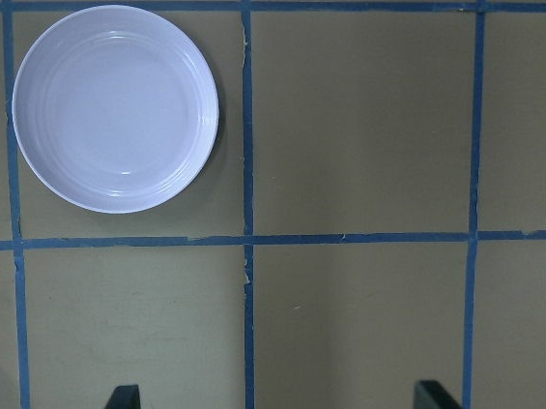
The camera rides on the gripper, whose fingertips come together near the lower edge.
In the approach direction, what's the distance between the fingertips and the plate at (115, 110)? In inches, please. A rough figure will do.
Roughly 13 in.
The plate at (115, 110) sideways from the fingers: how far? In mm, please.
141 mm left, more or less.
